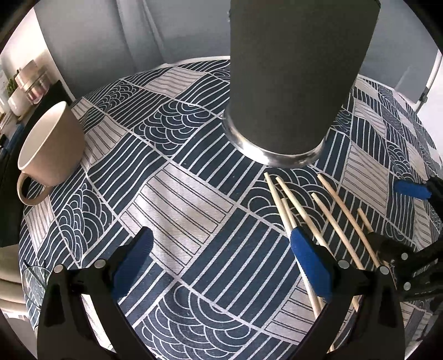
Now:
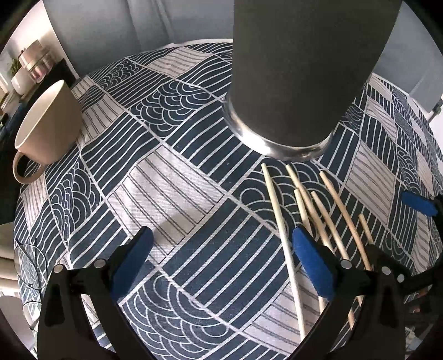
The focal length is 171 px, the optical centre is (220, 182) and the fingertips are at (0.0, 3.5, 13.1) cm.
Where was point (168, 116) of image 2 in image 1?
[172, 135]
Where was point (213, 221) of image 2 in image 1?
[226, 230]
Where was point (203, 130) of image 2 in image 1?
[207, 147]
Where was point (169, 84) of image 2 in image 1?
[168, 104]
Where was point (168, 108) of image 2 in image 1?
[171, 128]
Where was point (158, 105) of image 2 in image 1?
[161, 125]
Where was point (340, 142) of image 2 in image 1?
[333, 146]
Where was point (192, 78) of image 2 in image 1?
[190, 97]
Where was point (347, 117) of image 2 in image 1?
[337, 121]
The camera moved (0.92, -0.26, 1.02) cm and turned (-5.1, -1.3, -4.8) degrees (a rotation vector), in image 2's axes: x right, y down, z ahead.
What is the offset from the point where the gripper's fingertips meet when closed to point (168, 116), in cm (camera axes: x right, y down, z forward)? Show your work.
Same point in image 1: (172, 135)
Lens distortion: too large to triangulate
Depth ≈ 14.9 cm
Right of the camera ≈ -4.9 cm
Down from the camera ≈ -6.3 cm
From the fingertips = (right, down, depth) - fingertips = (-4.9, -6.3, 14.9) - (0.0, 3.5, 13.1) = (-4.9, -9.8, 1.8) cm
Is that point where the fingertips would close? no
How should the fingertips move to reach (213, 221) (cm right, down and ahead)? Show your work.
Same point in image 1: (226, 230)
Lens distortion: small
Corrected for the turn = (226, 230) rotated by (5.1, 1.3, 4.8) degrees = (226, 214)
Parallax in x = 226 - 213 = 13 px
Pixels from centre = 226 - 220 = 6 px
Depth = (focal length · move right - pixels from centre · move ahead) / parallax = (171 · 0.92 - 6 · 1.02) / 13 = (157.32 - 6.12) / 13 = 151.2 / 13 = 11.6 cm
Right of the camera = (x - centre x) · depth / focal length = (213 - 220) · 11.6 / 171 = -0.5 cm
Down from the camera = (y - centre y) · depth / focal length = (221 - 182) · 11.6 / 171 = 2.6 cm
From the fingertips = (right, down, depth) - fingertips = (-0.5, 2.6, 11.6) - (0.0, 3.5, 13.1) = (-0.5, -0.9, -1.5) cm
Is that point where the fingertips would close? maybe
